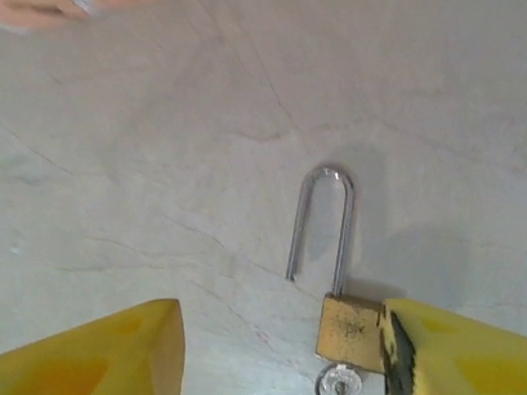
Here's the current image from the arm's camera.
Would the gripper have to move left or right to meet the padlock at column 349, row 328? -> right
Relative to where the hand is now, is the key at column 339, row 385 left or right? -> right
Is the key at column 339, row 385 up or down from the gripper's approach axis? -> down
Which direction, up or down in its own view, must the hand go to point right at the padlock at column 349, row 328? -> down
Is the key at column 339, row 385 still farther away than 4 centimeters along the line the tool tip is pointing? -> yep
